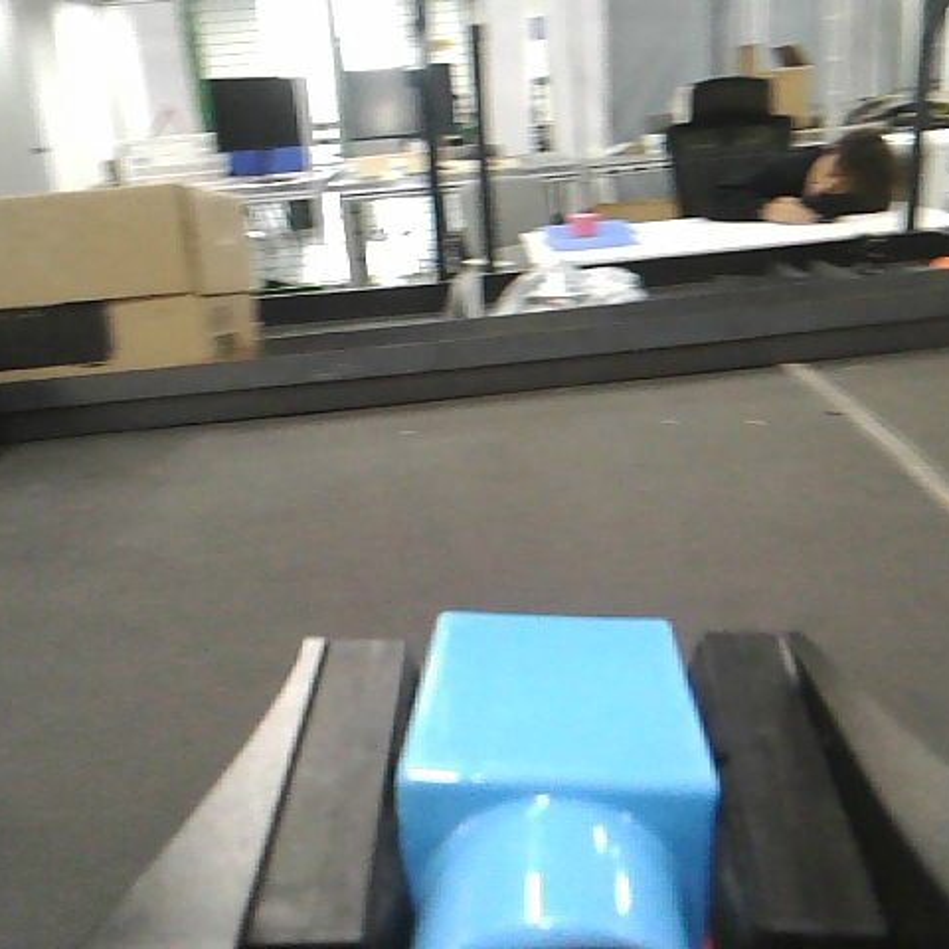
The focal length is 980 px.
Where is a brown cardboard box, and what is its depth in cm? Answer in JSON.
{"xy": [151, 238], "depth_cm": 109.1}
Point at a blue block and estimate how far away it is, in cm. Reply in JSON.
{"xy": [556, 776], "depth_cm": 8.6}
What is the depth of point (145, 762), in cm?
58.9
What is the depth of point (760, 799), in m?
0.088
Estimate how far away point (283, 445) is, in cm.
110.7
